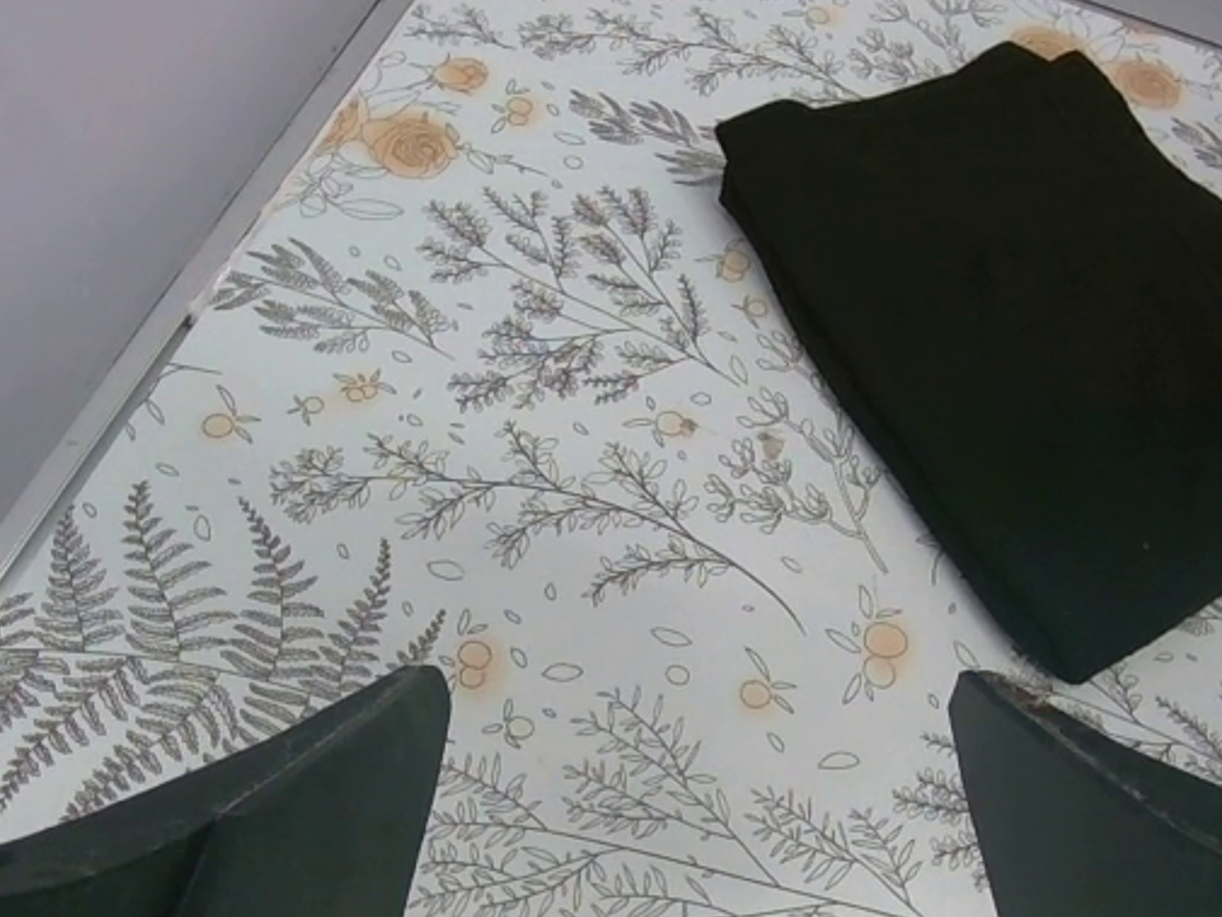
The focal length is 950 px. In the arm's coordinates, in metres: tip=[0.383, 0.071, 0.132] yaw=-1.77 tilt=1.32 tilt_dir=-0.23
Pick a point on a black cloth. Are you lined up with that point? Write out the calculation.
Black cloth: at (1126, 385)
Spot straight below the gripper: (645, 825)
Offset right in the image ≈ 0.144 m
Offset up in the image ≈ 0.134 m
Image right, in the arm's axes = (cos(yaw), sin(yaw)) = (cos(-1.77), sin(-1.77)) = (-0.198, -0.980)
Image up, in the arm's axes = (-sin(yaw), cos(yaw)) = (0.980, -0.198)
Move = offset right × image right + offset up × image up = 0.144 × (-0.198, -0.980) + 0.134 × (0.980, -0.198) = (0.103, -0.168) m
Goal = tip + move = (0.383, 0.071) + (0.103, -0.168) = (0.486, -0.097) m
Distance to move = √(0.103² + (-0.168)²) = 0.197 m
Lined up (within 0.02 m)? 0.197 ≥ 0.02, so no
